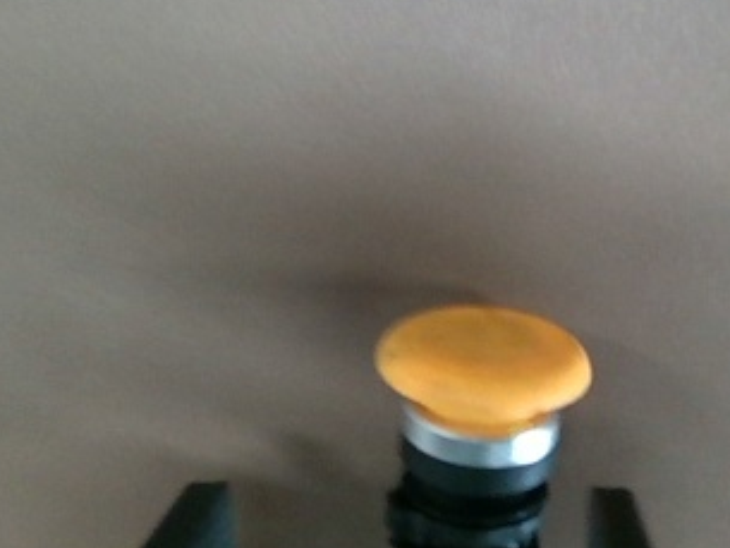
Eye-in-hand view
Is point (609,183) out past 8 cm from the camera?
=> Yep
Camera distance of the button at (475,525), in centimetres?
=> The z-distance from the camera to the button at (475,525) is 17.2 cm.
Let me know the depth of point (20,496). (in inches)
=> The camera sees point (20,496) at a depth of 8.3 in.
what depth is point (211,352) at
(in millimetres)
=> Seen from the camera, point (211,352) lies at a depth of 200 mm.
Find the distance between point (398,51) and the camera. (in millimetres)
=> In this image, the depth of point (398,51) is roughly 180 mm.
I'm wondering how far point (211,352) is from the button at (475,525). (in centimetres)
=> Straight-line distance, the button at (475,525) to point (211,352): 6.6 cm.
